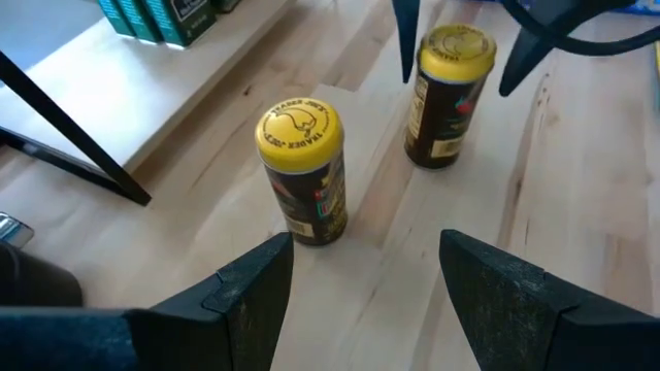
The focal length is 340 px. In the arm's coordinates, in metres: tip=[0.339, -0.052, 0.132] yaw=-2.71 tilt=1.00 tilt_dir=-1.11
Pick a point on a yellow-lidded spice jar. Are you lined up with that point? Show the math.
Yellow-lidded spice jar: pixel (299, 133)
Spot straight below the gripper: (357, 343)
Offset right in the image ≈ -0.028 m
Offset up in the image ≈ 0.079 m
Image right, in the arm's axes = (cos(yaw), sin(yaw)) = (cos(-2.71), sin(-2.71)) = (-0.908, -0.418)
Image up, in the arm's axes = (-sin(yaw), cos(yaw)) = (0.418, -0.908)
Move = offset right × image right + offset up × image up = -0.028 × (-0.908, -0.418) + 0.079 × (0.418, -0.908) = (0.058, -0.060) m
Goal = tip + move = (0.339, -0.052) + (0.058, -0.060) = (0.397, -0.112) m
Distance to move = √(0.058² + (-0.060)²) = 0.083 m
Lined up (within 0.02 m)? 0.083 ≥ 0.02, so no
